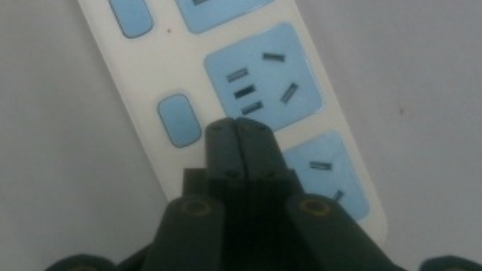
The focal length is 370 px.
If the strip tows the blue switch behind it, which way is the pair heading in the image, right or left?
Left
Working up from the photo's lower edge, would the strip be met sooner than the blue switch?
No
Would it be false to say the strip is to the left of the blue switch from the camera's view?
No
